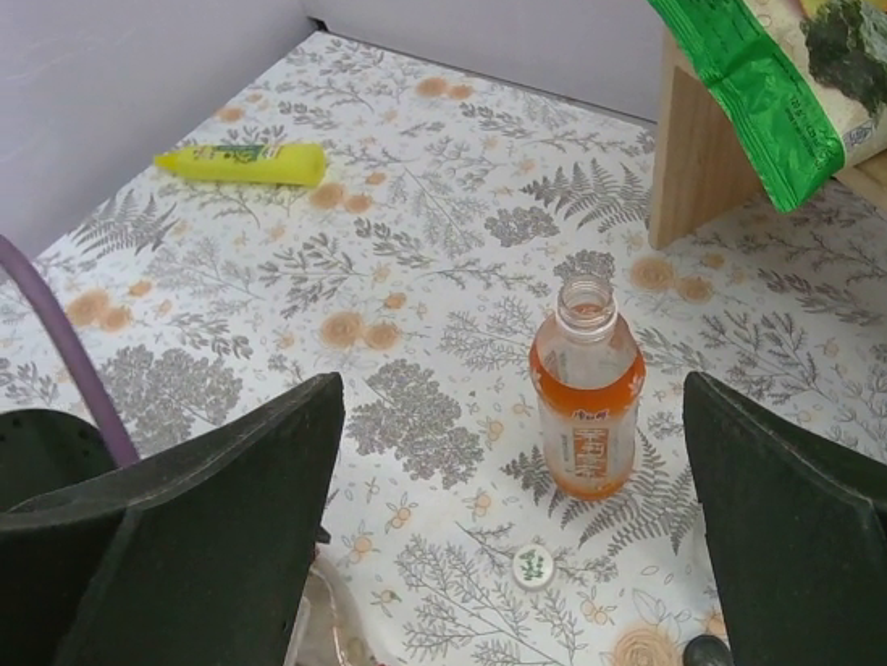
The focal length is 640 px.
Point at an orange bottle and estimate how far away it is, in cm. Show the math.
Position in the image: (587, 356)
Endpoints: (535, 387), (640, 387)
Size in the image = 640 - 535 = 105 px
Real size ≈ 5.6 cm
Distance = focal length × real size / size in the image = 640 × 5.6 / 105 = 34.1 cm
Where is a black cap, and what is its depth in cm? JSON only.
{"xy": [705, 655], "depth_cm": 39.5}
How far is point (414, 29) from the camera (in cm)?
81.5
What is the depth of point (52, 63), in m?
0.664
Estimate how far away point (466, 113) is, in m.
0.742
